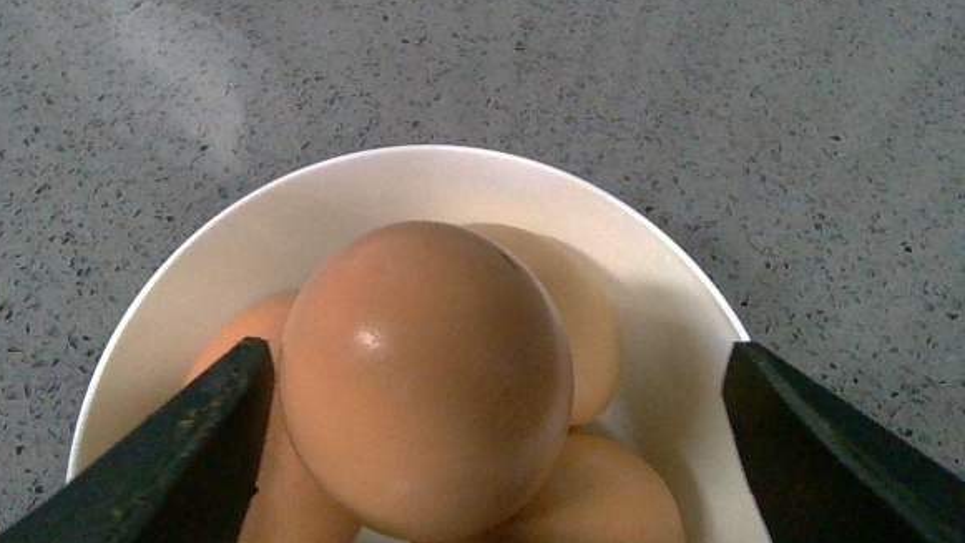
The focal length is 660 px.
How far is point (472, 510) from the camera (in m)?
0.08
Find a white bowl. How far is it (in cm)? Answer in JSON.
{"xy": [258, 251], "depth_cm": 13.8}
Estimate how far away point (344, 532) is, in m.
0.12
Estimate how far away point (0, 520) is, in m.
0.14
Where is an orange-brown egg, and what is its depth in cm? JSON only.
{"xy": [568, 276], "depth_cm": 13.0}
